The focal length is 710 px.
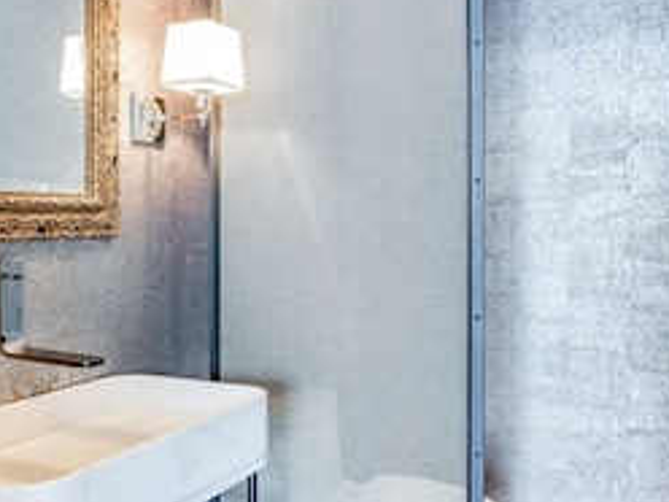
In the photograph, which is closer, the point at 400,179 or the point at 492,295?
the point at 400,179

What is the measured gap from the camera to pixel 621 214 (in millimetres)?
2475

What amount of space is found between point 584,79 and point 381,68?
108 centimetres

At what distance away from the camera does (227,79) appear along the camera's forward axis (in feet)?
5.84

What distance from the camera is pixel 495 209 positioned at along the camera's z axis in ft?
8.78

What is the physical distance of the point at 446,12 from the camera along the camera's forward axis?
171 centimetres

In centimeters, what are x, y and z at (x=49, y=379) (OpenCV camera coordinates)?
(-63, 29, 162)

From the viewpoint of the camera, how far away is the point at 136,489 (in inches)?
48.2

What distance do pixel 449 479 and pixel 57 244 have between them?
3.50 ft

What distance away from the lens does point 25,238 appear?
156 cm

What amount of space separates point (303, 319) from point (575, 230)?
1.17 metres

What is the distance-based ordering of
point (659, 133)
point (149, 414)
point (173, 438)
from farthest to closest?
point (659, 133), point (149, 414), point (173, 438)

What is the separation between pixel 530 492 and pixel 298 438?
45.8 inches

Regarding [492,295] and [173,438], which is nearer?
[173,438]

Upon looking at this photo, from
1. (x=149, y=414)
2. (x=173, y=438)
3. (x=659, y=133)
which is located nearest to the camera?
(x=173, y=438)

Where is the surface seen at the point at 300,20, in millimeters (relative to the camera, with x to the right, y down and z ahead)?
(-86, -614, 1907)

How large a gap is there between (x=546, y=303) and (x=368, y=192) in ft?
3.60

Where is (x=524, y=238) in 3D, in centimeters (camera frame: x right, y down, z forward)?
(71, -5, 263)

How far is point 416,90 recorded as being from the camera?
1744 mm

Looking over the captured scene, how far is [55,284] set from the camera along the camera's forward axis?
64.1 inches

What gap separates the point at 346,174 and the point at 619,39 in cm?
128

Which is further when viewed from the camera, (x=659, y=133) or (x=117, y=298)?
(x=659, y=133)

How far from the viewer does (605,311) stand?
8.21ft
